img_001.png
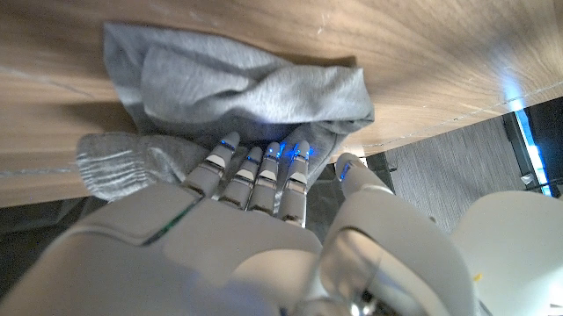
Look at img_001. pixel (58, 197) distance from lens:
35.4 centimetres
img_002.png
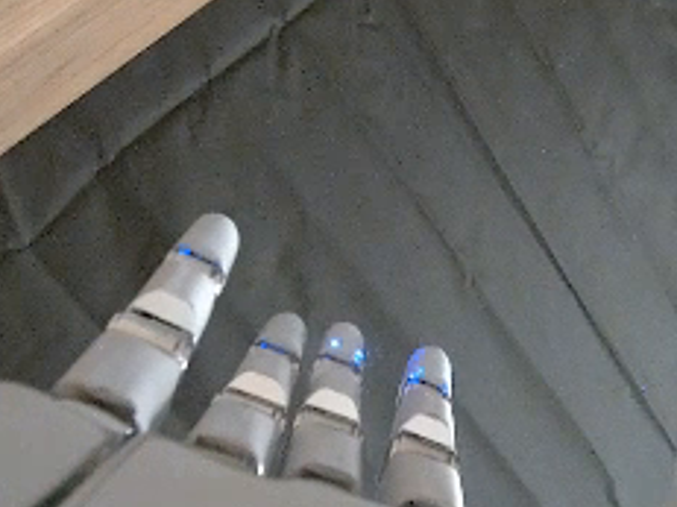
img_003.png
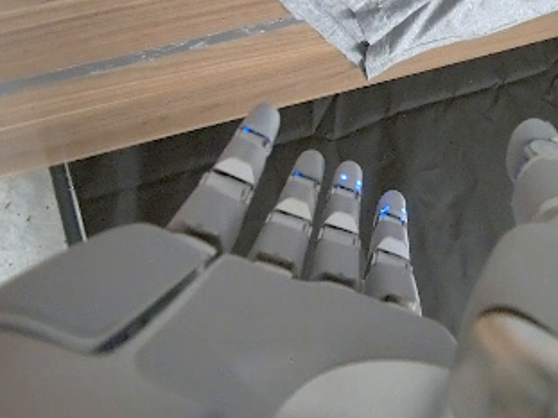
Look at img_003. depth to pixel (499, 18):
39.5 centimetres
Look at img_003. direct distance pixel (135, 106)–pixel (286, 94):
18.1 centimetres
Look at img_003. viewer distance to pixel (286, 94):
54.6 centimetres
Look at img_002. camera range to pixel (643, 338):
70.1 centimetres
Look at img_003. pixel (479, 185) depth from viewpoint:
55.2 centimetres
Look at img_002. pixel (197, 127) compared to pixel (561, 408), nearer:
pixel (197, 127)
